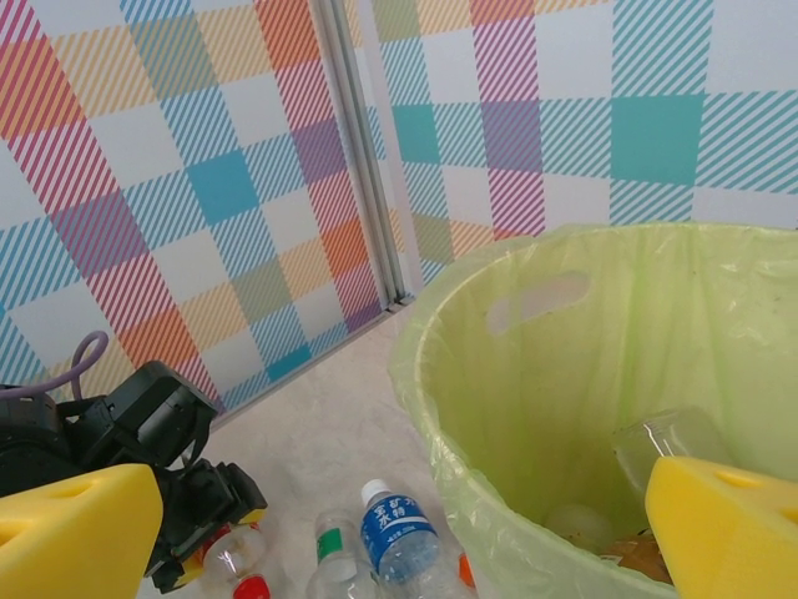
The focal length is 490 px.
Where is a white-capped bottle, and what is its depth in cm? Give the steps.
Location: (414, 568)
Opposite edges: (376, 567), (434, 531)
Apparent size = √((434 − 376)² + (567 − 531)²) = 68 px
Physical size ≈ 6.0 cm
Depth = focal length × physical size ÷ apparent size = 490 × 6.0 ÷ 68 = 43.2 cm
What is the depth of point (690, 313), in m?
0.345
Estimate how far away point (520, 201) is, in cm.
65.7
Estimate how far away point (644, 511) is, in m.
0.418
